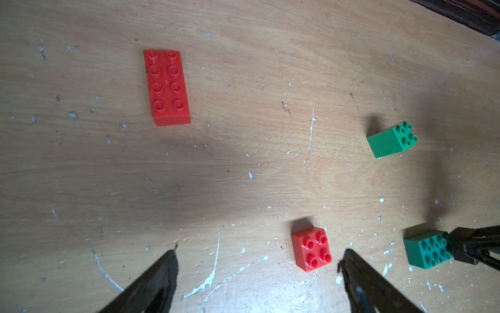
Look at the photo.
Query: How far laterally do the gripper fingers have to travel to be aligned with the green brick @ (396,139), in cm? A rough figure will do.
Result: Right 18 cm
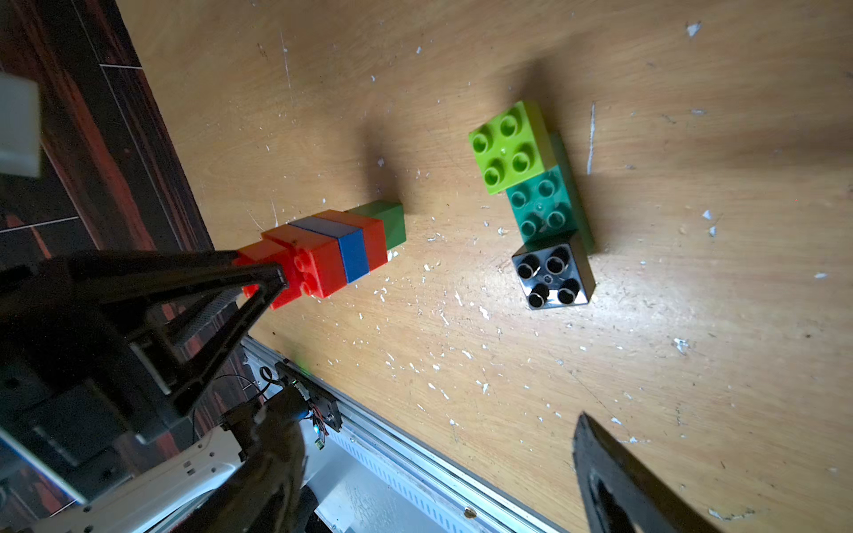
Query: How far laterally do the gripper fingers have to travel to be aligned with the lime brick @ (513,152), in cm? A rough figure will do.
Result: Right 4 cm
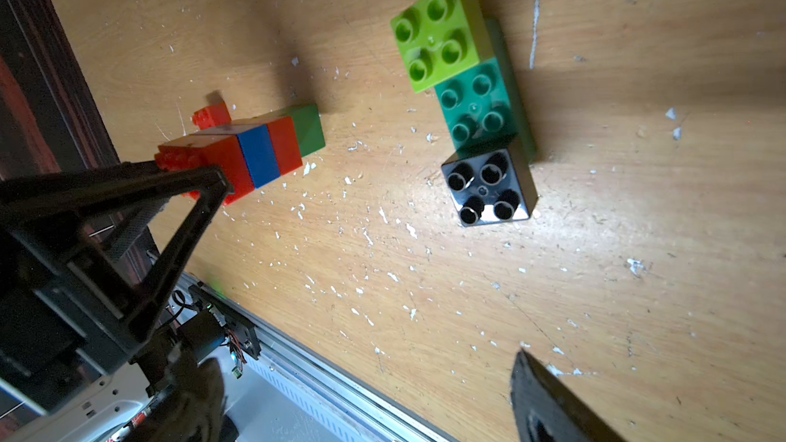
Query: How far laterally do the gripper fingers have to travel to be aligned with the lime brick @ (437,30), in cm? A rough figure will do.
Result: Right 3 cm
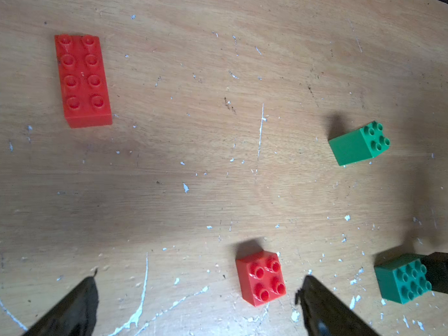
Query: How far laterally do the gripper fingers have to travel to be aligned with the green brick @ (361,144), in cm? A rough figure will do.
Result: Right 18 cm
